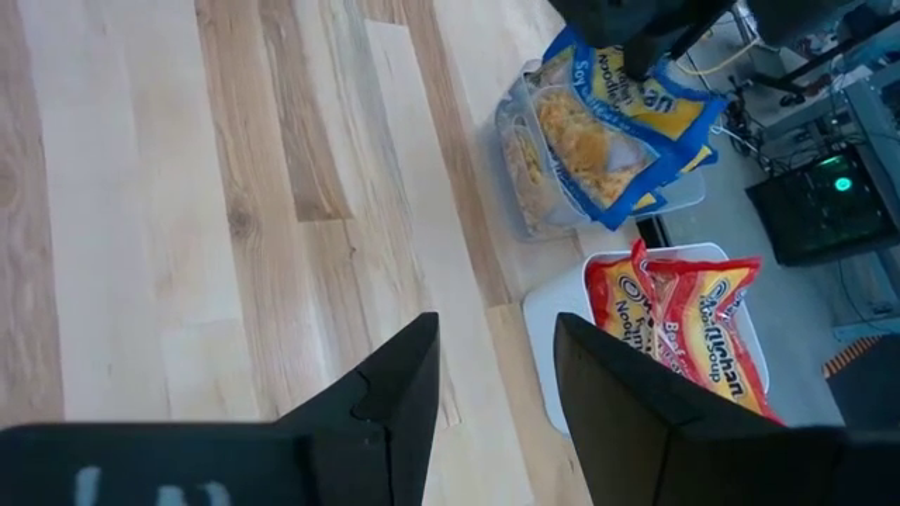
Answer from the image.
Query: Would shoving the Maruchan packet at (x=698, y=287) rightward bring it closer to the middle of the picture?
Result: no
Query: Which direction, right or left, would a camera pan that heads away from the Maruchan packet at (x=698, y=287)?
Result: left
